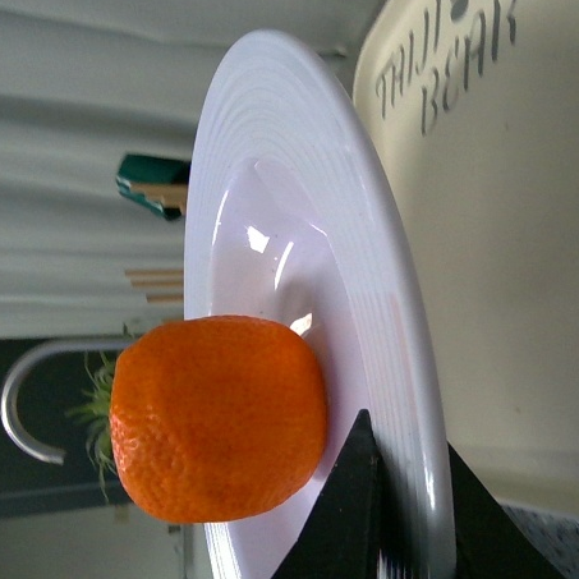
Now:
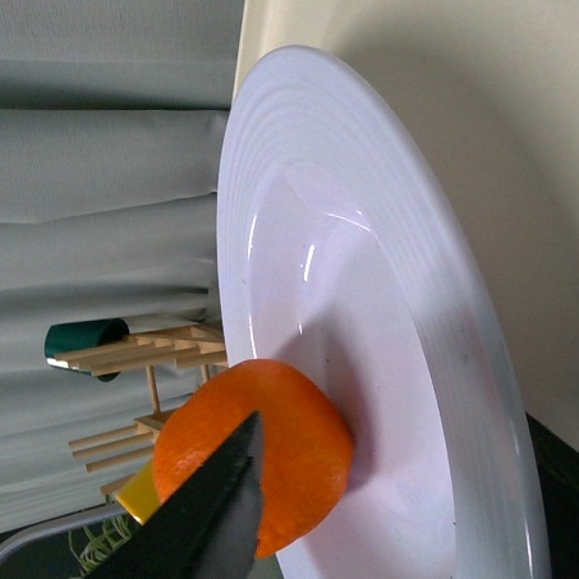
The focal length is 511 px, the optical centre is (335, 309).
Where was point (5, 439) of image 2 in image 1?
[57, 253]
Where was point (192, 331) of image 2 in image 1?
hidden
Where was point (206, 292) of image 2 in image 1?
hidden
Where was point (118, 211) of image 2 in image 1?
hidden
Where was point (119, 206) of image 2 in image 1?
hidden
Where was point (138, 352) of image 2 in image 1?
hidden
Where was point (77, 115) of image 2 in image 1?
out of view
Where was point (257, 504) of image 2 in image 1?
on the gripper
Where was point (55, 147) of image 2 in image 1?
out of view
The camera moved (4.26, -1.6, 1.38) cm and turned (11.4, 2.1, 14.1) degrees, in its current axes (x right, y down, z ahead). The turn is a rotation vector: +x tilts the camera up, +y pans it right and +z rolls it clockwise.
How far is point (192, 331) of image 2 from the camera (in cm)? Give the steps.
In image 1: hidden, so can't triangulate
Depth ≈ 46.7 cm
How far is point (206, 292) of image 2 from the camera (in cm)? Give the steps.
In image 1: hidden, so can't triangulate
Depth ≈ 53.7 cm
